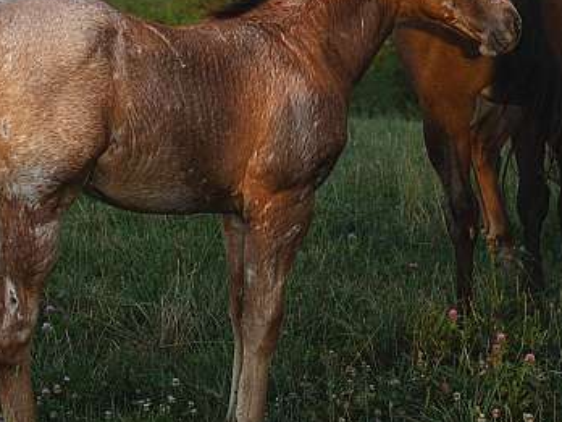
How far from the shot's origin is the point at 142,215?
6.24 metres

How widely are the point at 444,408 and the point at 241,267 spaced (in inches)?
33.2

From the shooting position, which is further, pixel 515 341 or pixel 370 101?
pixel 370 101

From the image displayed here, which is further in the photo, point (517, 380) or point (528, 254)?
point (528, 254)

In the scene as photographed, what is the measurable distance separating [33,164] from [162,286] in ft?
6.56

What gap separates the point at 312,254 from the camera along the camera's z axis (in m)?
5.52

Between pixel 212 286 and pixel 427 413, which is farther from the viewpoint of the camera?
pixel 212 286

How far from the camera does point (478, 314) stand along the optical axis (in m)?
4.79

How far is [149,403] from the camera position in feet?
12.7

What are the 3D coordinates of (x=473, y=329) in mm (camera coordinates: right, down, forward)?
(776, 474, 4576)

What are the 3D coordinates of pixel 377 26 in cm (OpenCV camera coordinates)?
(34, -66, 403)

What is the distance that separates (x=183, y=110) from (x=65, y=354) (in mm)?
1330

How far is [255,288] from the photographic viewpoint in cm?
366

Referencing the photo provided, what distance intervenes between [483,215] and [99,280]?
2903 mm

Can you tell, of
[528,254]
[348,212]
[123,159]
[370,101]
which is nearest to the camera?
[123,159]

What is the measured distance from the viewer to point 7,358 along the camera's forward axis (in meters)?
3.28

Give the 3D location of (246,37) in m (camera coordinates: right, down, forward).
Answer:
(-0.11, -0.56, 3.69)

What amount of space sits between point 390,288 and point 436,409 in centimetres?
121

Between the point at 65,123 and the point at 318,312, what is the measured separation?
6.23 ft

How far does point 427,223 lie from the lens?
20.7 feet

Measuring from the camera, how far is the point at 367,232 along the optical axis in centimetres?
625

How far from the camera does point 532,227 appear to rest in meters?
5.54

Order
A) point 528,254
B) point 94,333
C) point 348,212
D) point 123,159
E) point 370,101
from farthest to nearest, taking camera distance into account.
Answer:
point 370,101, point 348,212, point 528,254, point 94,333, point 123,159
